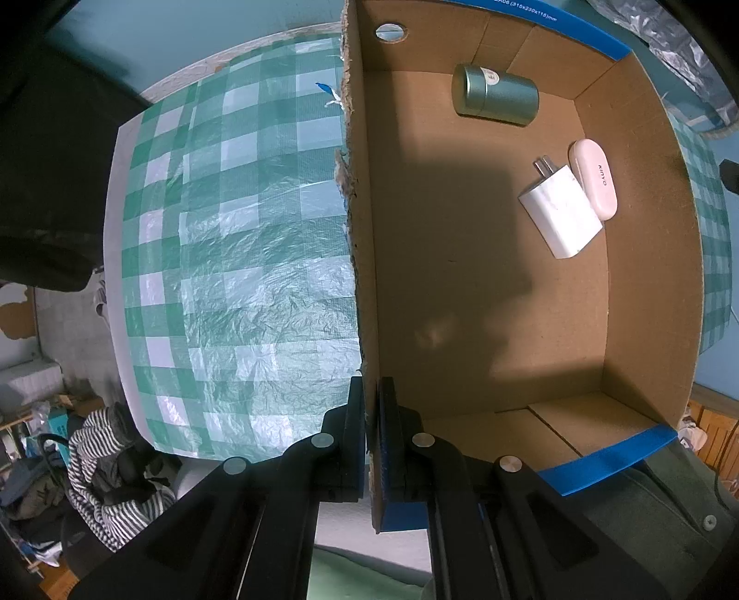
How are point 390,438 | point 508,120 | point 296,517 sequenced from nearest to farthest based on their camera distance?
point 296,517 → point 390,438 → point 508,120

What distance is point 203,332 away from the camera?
20.6cm

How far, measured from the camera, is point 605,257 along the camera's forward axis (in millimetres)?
186

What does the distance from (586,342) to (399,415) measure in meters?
0.209

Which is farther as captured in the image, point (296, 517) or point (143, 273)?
point (143, 273)

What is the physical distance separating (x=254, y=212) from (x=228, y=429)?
0.185 meters

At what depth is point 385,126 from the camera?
0.183 meters

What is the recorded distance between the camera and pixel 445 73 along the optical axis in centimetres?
17.5

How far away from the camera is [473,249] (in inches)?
7.53

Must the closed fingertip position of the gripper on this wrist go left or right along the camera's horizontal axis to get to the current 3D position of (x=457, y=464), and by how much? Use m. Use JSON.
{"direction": "right", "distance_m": 0.024}

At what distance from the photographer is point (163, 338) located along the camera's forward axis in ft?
0.684

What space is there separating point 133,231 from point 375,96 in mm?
254

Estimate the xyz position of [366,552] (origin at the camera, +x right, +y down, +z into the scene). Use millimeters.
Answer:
(-3, 495, 423)

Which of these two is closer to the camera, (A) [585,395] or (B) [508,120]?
(B) [508,120]

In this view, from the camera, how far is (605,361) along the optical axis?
7.62 inches

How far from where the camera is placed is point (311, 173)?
19.1 centimetres

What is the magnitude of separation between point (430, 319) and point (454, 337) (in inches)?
0.88

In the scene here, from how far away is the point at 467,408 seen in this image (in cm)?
20.3

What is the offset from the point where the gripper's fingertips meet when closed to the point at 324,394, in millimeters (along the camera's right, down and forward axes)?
(-33, 29, 77)

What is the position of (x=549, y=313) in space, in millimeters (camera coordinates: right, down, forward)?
(145, 2, 194)

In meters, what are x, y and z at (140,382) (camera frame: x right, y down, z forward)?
(-0.233, 0.074, 0.214)

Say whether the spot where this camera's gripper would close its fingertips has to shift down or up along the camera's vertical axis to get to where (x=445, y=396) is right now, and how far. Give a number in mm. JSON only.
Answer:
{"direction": "down", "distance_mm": 30}

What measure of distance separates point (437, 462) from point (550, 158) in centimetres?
24.7

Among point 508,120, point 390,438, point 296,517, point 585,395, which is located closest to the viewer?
point 296,517

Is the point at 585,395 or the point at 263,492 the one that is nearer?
the point at 263,492

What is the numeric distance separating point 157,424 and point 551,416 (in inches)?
14.49

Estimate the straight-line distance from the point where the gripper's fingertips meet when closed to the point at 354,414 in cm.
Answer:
3.9
